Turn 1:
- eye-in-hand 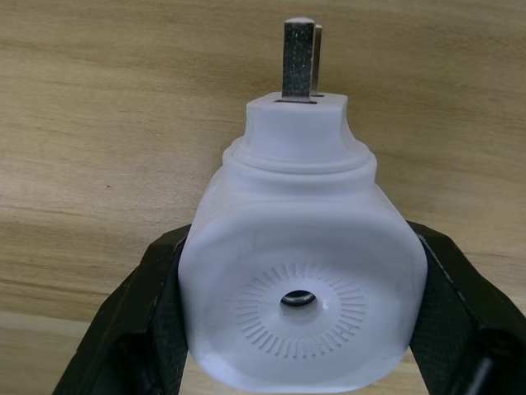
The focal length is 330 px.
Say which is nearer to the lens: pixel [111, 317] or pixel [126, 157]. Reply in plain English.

Should be pixel [111, 317].

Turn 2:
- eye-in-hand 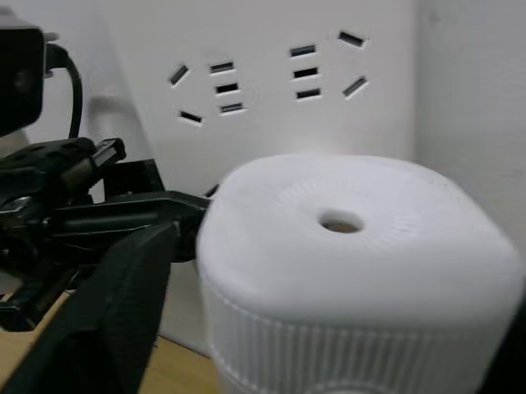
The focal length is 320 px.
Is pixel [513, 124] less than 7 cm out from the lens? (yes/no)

no

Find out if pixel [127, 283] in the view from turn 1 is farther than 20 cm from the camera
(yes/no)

no

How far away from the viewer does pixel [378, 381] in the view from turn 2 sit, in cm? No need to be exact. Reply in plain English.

Its depth is about 7 cm.

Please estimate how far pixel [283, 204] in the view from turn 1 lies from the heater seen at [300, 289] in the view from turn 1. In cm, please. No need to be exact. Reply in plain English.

My estimate is 2 cm.

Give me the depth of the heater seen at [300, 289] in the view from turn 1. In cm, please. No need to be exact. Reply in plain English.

It's 7 cm away.

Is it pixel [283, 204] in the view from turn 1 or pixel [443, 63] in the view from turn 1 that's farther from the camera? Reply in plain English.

Pixel [443, 63] in the view from turn 1 is further.

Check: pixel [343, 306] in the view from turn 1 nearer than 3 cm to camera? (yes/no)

no

